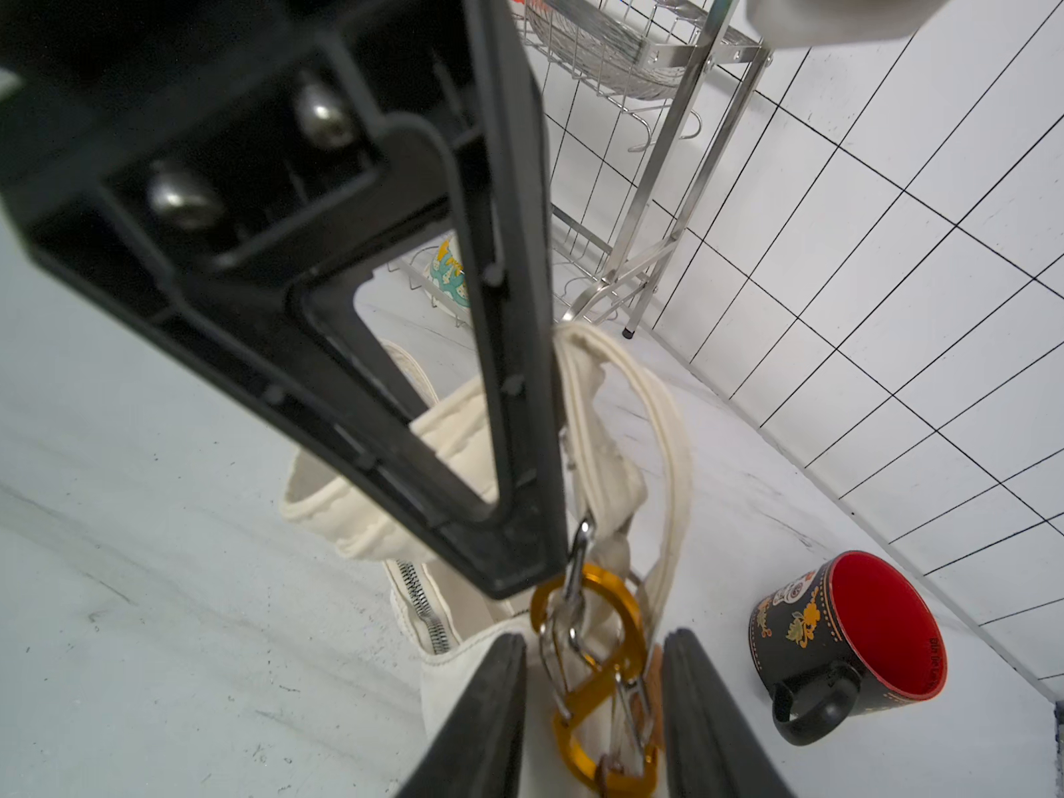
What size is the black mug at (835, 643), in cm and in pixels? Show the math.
Actual span ≈ 14.6 cm
Endpoints: (759, 672), (928, 610)
Span in the image = √((928 − 759)² + (672 − 610)²) = 180 px
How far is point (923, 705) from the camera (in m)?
0.441
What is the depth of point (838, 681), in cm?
31.5
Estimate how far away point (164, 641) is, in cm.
28.5
